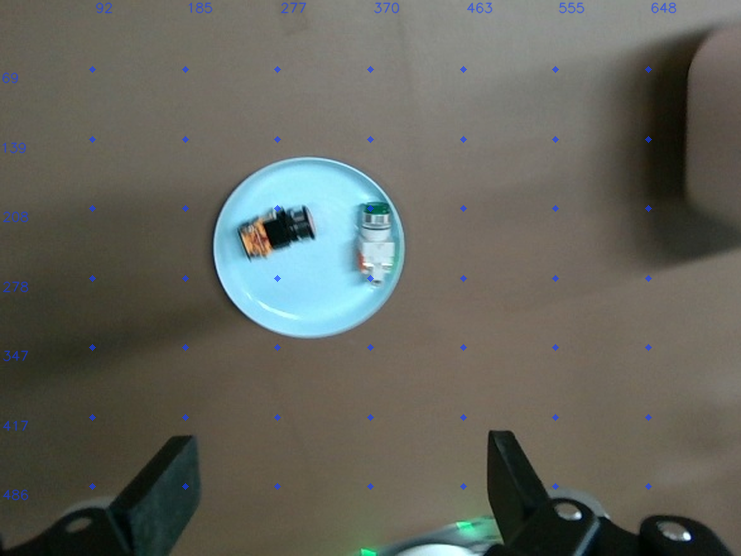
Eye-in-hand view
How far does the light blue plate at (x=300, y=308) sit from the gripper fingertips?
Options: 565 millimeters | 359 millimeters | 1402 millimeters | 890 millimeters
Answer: 359 millimeters
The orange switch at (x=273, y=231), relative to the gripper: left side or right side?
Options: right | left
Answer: left
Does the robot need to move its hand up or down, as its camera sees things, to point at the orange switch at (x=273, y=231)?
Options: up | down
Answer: up
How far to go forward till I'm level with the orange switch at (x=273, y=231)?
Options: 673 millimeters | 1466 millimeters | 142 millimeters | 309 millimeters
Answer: 309 millimeters
